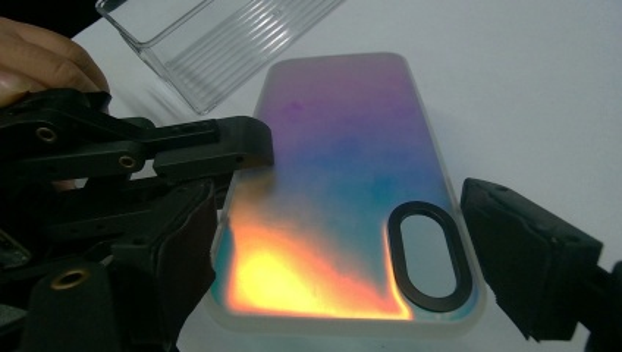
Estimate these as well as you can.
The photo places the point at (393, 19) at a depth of 26.7 cm.
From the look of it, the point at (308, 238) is 8.8 cm from the camera.
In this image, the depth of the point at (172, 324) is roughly 6.4 cm.
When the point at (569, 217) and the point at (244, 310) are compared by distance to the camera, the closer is the point at (244, 310).
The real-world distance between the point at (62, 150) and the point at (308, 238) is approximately 8.7 cm.
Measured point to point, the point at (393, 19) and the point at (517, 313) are 25.6 cm apart.
